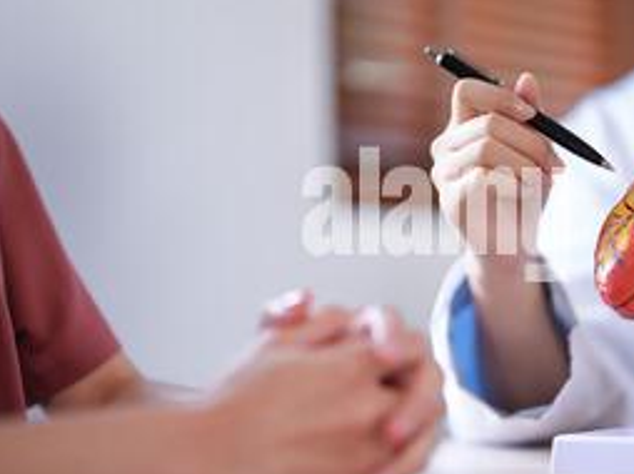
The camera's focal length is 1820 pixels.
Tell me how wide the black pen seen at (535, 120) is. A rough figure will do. 1 centimeter
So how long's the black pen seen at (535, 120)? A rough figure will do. 14 centimeters
